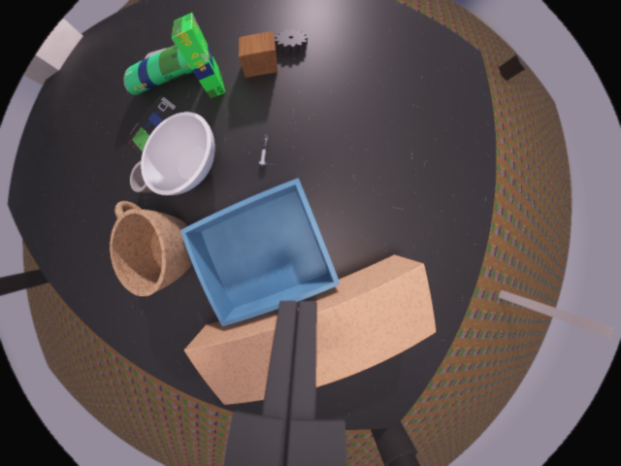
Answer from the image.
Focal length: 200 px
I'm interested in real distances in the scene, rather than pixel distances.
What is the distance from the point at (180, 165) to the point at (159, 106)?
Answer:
4.7 in
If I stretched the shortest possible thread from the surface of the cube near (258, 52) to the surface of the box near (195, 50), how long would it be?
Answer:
1.2 in
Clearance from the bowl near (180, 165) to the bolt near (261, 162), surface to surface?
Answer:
2.0 in
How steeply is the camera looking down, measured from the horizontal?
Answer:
86°
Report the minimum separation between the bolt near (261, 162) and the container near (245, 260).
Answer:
1.4 in
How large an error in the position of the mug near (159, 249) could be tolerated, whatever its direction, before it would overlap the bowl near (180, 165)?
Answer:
0.7 in
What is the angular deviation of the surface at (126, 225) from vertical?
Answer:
1°
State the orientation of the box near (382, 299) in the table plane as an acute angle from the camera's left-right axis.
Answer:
21°
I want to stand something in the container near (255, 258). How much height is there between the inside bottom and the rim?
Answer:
1.4 in
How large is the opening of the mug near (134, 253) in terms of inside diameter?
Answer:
3.0 in
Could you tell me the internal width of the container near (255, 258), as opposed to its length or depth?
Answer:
3.7 in
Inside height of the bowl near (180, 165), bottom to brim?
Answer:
1.7 in
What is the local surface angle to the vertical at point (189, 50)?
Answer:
0°
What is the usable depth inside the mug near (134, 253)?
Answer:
2.6 in
